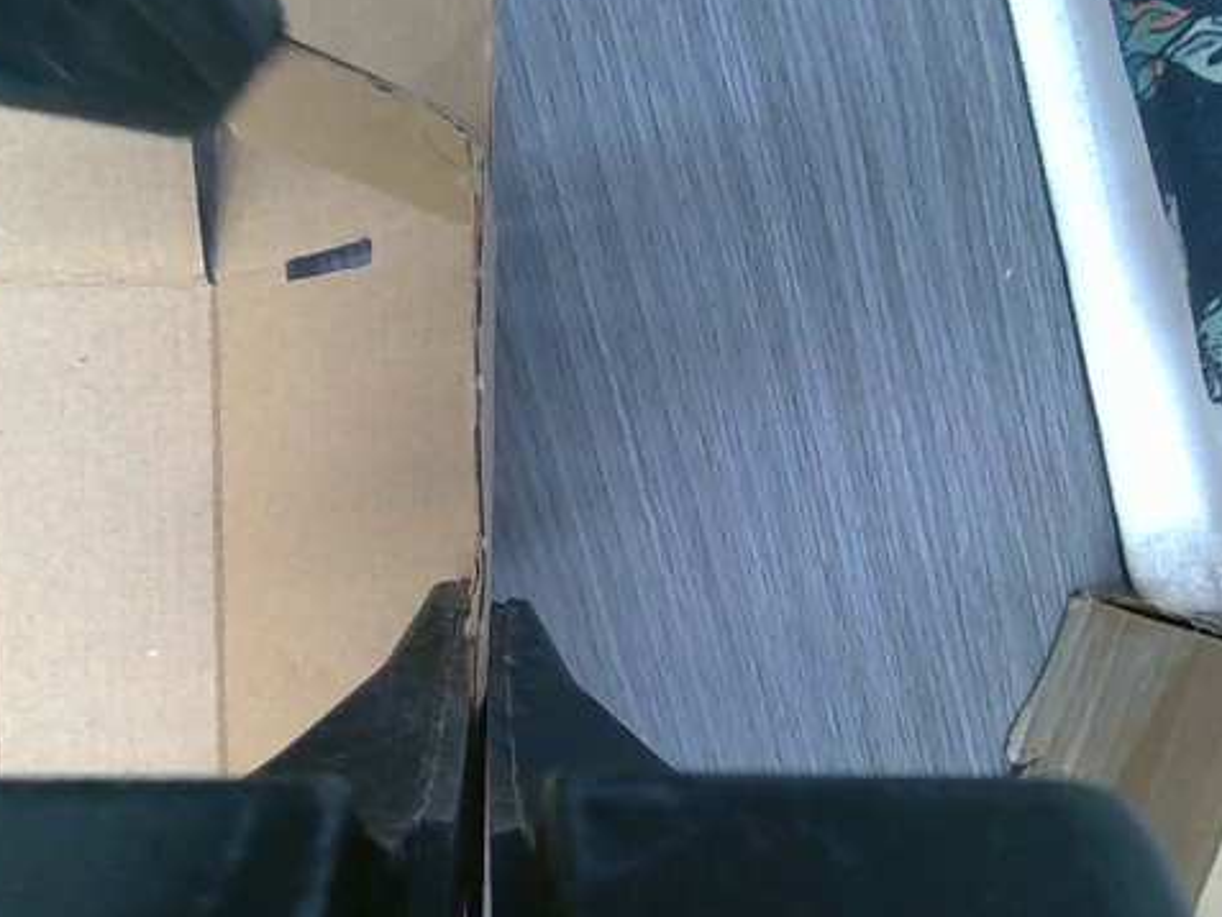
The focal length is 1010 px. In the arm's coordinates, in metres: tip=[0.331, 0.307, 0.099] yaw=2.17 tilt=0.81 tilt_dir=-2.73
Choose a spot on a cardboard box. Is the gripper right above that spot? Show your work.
Cardboard box: pixel (1187, 715)
Going straight down, the gripper lands at: (434, 560)
Gap right in the picture: about 0.166 m
Gap up in the picture: about -0.036 m
Picture right, in the arm's axes = (cos(yaw), sin(yaw)) = (cos(2.17), sin(2.17)) = (-0.564, 0.826)
Picture up, in the arm's axes = (-sin(yaw), cos(yaw)) = (-0.826, -0.564)
Move = gap right * picture right + gap up * picture up = 0.166 * (-0.564, 0.826) + (-0.036) * (-0.826, -0.564) = (-0.064, 0.157) m
New position = tip + move = (0.331, 0.307) + (-0.064, 0.157) = (0.267, 0.464) m
Length of the move = sqrt((-0.064)^2 + 0.157^2) = 0.170 m
Lined up (within 0.02 m)? 0.170 >= 0.02, so no
